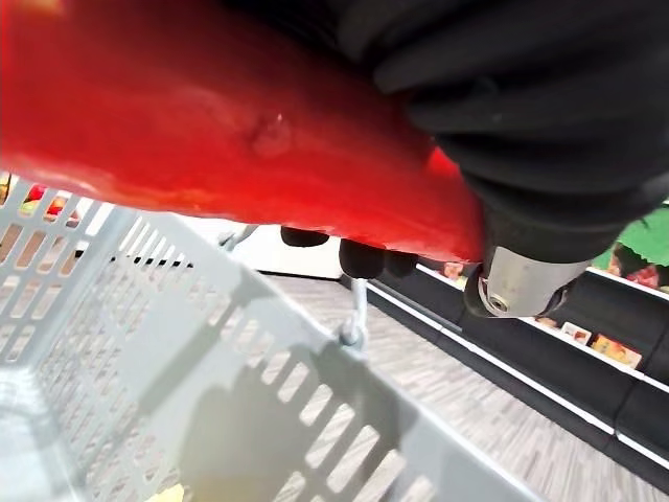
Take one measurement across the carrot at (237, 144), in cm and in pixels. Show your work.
Physical span: about 4.3 cm
Edges: (225, 218), (258, 25)
Span in pixels = sqrt((258 - 225)^2 + (218 - 25)^2) = 196 px
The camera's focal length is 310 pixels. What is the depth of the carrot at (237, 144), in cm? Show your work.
Depth = focal length * physical span / span in pixels = 310 * 4.3 / 196 = 6.8 cm
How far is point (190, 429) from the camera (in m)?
0.180
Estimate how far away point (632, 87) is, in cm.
4.4
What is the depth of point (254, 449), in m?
0.157
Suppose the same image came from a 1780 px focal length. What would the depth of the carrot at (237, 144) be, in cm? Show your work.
Depth = focal length * physical span / span in pixels = 1780 * 4.3 / 196 = 39.1 cm
